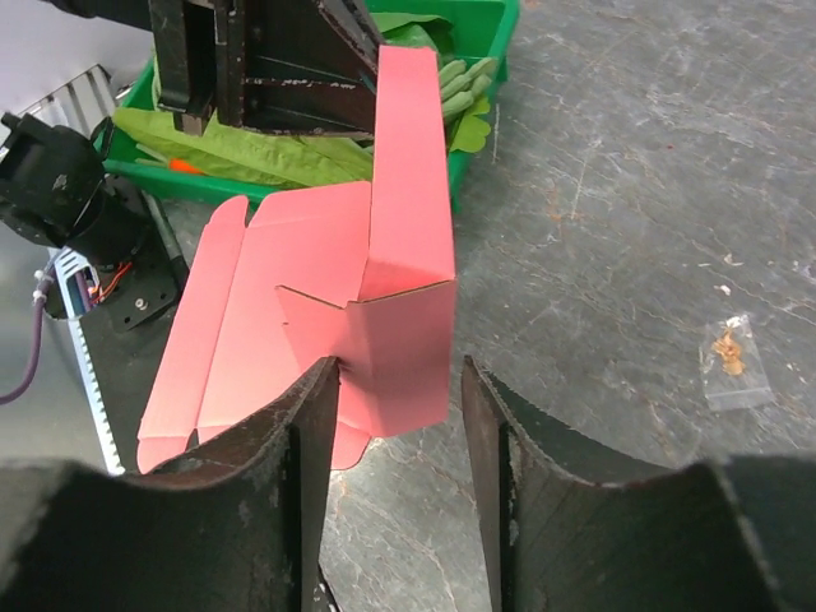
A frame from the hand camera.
Prompt: How far apart are the jaw tips and the green crate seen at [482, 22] (mm)? A rough figure will do. Tell me briefly.
Response: Estimated at 421 mm.

